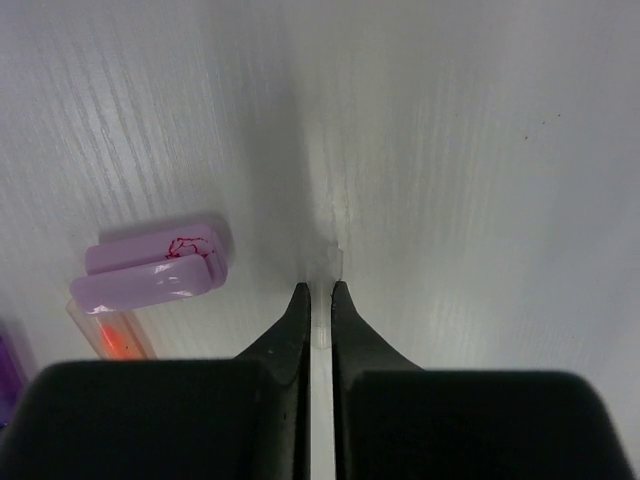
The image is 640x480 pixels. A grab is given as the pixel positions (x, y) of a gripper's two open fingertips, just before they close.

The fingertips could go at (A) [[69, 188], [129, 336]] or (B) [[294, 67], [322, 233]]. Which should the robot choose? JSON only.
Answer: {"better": "A", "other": "misses"}

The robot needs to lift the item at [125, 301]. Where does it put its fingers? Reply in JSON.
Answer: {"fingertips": [[131, 201], [175, 309]]}

